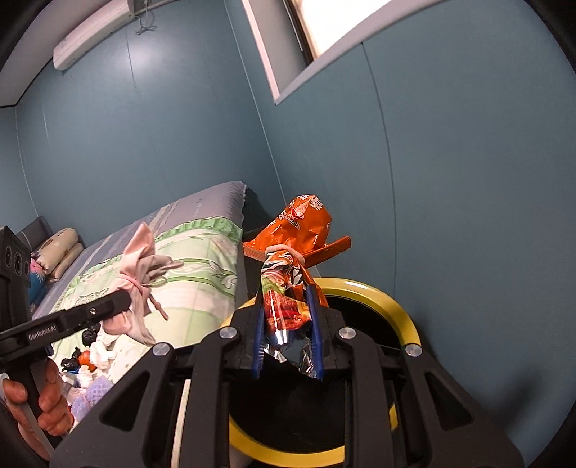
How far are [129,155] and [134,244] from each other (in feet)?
5.828

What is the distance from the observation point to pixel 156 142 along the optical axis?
1.399m

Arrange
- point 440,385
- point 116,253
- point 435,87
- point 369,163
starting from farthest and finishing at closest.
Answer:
point 116,253 → point 369,163 → point 435,87 → point 440,385

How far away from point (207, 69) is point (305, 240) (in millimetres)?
1738

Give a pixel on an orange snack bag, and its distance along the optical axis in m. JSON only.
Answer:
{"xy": [302, 230], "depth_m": 0.162}

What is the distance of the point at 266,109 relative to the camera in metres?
1.058

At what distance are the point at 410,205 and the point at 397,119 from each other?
0.098 m

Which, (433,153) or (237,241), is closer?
(433,153)

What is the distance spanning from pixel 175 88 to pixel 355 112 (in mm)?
1644

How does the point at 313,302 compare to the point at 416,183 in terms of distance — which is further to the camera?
the point at 416,183

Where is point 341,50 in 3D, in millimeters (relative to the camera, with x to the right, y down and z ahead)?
(72, -243, 211)

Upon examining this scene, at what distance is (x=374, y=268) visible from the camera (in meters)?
0.395

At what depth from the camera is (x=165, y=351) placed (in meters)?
0.063

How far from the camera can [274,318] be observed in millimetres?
97

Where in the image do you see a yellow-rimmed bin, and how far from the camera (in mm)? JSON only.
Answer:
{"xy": [396, 309], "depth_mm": 246}

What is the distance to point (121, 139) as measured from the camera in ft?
4.275

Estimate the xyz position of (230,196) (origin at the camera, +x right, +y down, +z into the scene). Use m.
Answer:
(-0.339, -0.226, 1.280)

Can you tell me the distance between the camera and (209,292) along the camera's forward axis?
0.470 meters

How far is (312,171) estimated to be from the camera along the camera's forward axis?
0.619 m
